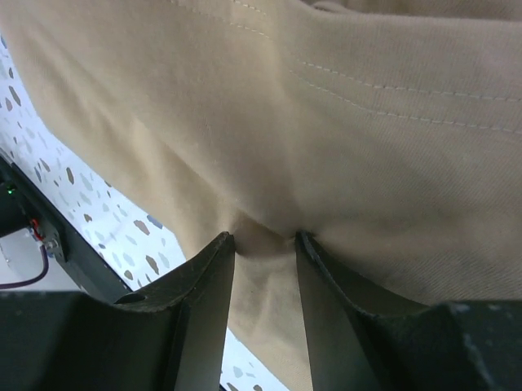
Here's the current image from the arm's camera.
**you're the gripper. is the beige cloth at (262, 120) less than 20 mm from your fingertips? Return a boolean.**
False

